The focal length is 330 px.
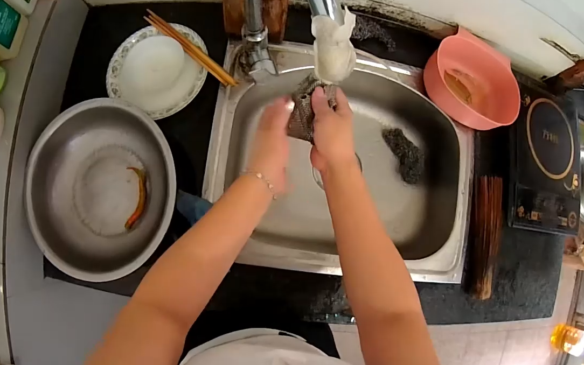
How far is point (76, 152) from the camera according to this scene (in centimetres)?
52.2

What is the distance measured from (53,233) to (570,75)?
1.177m

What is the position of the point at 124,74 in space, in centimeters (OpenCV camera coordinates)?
(-30.3, -20.3, 53.2)

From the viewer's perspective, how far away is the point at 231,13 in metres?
0.522

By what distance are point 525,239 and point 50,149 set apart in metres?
1.003

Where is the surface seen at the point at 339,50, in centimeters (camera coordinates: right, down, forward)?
(3.7, -10.4, 24.5)

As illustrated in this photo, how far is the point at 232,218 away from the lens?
0.362 metres

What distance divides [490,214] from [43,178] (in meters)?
0.852

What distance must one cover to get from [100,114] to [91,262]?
0.866ft

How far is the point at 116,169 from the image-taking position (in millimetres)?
565

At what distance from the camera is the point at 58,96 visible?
0.532 metres

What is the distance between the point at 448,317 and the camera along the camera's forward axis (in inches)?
23.08

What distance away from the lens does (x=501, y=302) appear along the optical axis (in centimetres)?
60.3

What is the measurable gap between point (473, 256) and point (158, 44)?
71.3 cm

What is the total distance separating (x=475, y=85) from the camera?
631 mm

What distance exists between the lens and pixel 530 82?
59.1cm

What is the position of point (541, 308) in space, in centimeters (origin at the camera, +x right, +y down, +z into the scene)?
(62.4, 29.7, 60.5)

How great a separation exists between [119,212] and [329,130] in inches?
16.66
